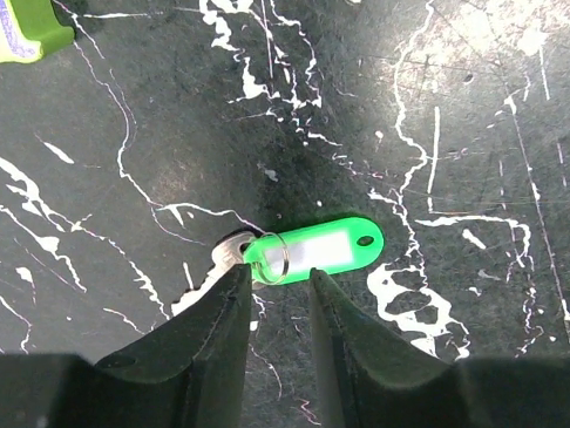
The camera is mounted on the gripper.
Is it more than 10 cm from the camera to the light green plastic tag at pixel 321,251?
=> yes
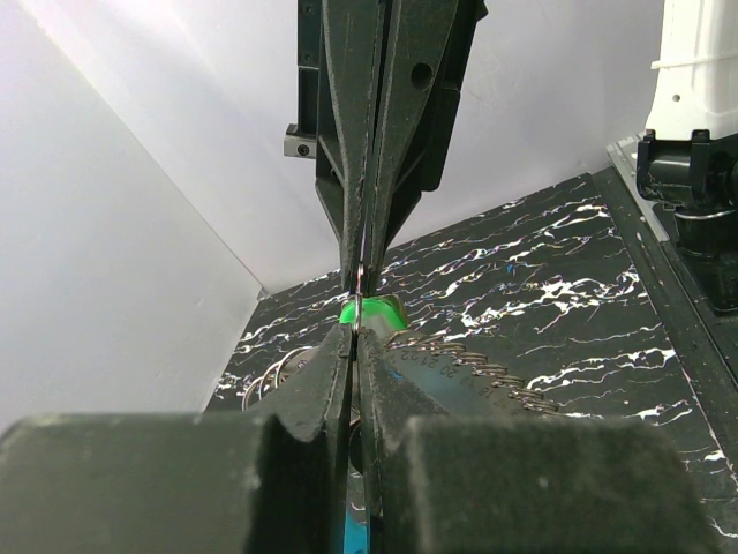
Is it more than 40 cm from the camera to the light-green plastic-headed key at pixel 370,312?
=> no
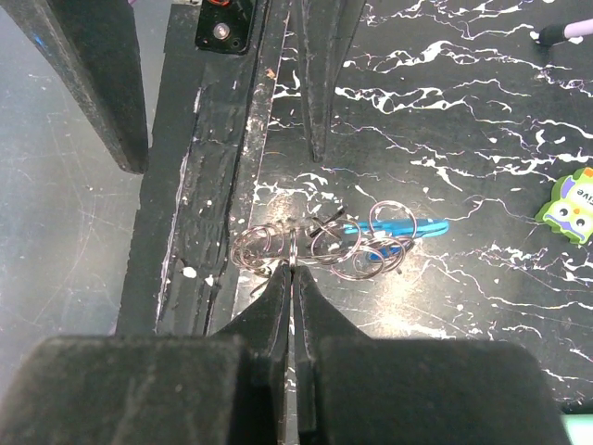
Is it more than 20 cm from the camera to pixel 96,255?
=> yes
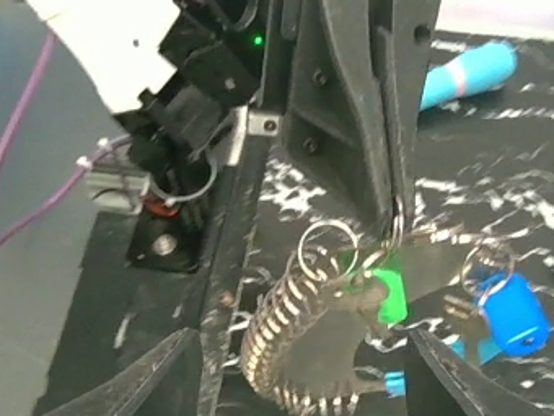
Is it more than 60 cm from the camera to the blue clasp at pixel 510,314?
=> no
